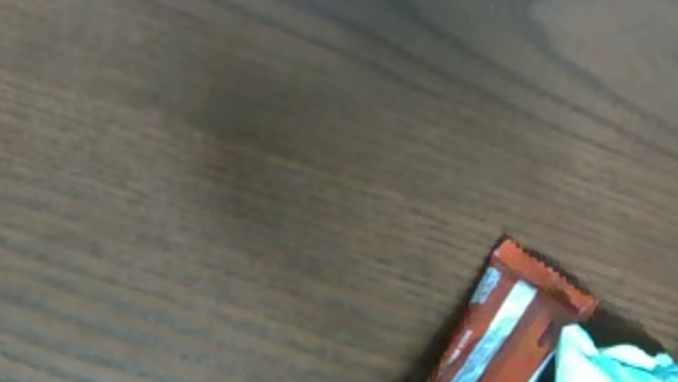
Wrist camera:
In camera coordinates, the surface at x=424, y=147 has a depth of 13 in.
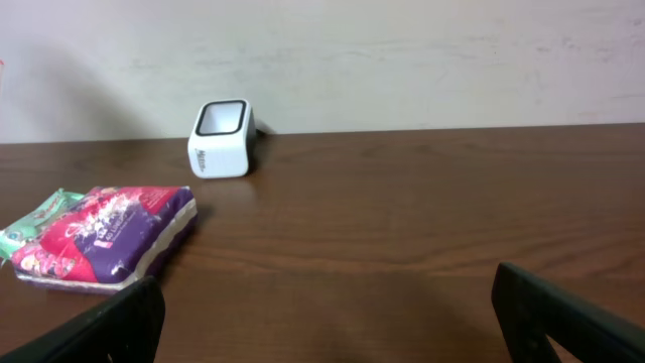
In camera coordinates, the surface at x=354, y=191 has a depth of 17 in.
